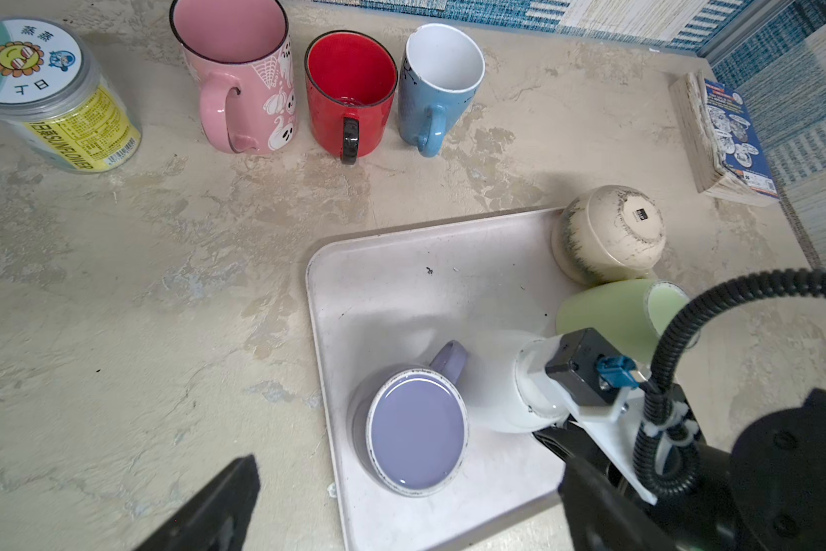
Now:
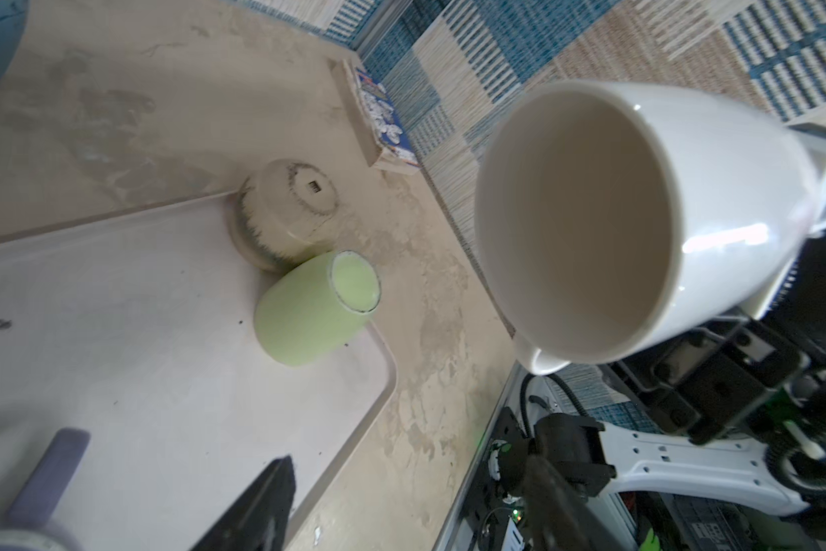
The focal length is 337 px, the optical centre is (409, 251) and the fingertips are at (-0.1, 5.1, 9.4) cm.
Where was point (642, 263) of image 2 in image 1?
out of view
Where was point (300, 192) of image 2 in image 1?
[627, 219]
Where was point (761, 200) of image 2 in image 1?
out of view
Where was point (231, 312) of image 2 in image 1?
[540, 304]
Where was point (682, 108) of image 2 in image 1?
out of view
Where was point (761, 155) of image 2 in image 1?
out of view
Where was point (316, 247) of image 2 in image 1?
[629, 271]
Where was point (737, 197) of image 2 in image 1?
out of view
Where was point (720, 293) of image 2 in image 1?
out of view
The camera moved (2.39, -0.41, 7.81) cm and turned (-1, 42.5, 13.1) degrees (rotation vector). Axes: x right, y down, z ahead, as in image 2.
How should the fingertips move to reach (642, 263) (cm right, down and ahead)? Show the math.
Same point in image 1: out of view, so can't triangulate
Depth by eye ~ 12.6 cm
Right of the camera = (x - centre x) * depth / focal length = (642 - 409) * 12.6 / 337 = 8.7 cm
Down from the camera = (y - centre y) * depth / focal length = (263 - 251) * 12.6 / 337 = 0.4 cm
Offset = (right, down, depth) - fingertips = (8.7, 0.4, 12.6) - (-0.1, 5.1, 9.4) = (8.8, -4.7, 3.2) cm
Would the fingertips close on that exact spot? no
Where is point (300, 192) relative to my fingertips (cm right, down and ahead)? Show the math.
Same point in image 1: (627, 219)
Lens distortion: small
With the camera's turn undone = (627, 219) rotated by (1, -42.5, -13.1) degrees = (343, 203)
Shift in x = 343 - 300 = 43 px
Pixels from centre = 343 - 409 = -66 px
Depth = (focal length * move right - pixels from centre * move ahead) / shift = (337 * 2.39 - (-66) * 7.81) / 43 = (805.43 - (-515.46)) / 43 = 1320.89 / 43 = 30.7 cm
Right of the camera ~ -9.9 cm
Down from the camera ~ -5.0 cm
Offset = (right, down, depth) - fingertips = (-9.9, -5.0, 30.7) - (-0.1, 5.1, 9.4) = (-9.8, -10.1, 21.3) cm
Would the fingertips close on that exact spot? no
